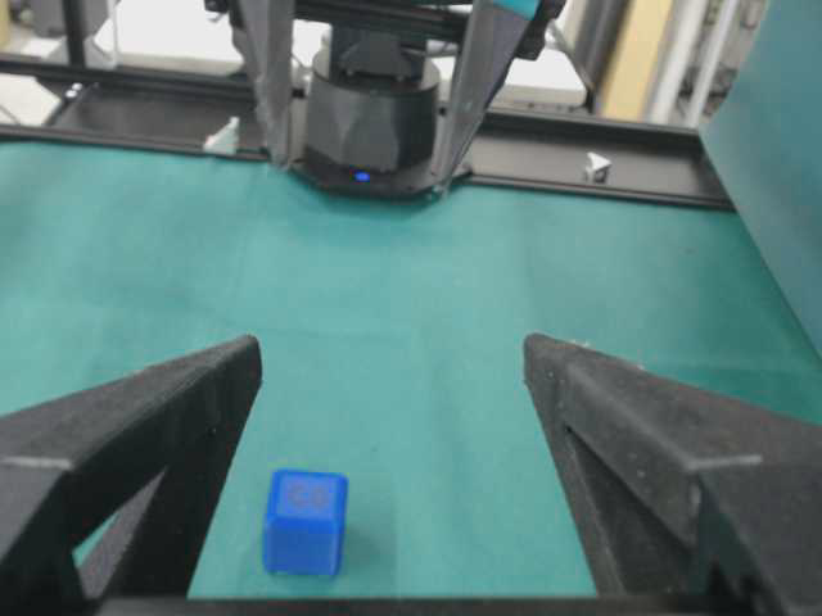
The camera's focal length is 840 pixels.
In the real world, how wide is the block? (Unit: centimeters) Tell me briefly. 3.8 centimeters wide.
Report the point-to-point distance between the block at pixel (306, 520) and the black frame rail at pixel (617, 159). (Unit: centimeters) Answer in a sentence. That's roughly 57.4 centimeters.
Compare the block with the black frame rail: which one is closer to the camera? Answer in a sentence. The nearer one is the block.
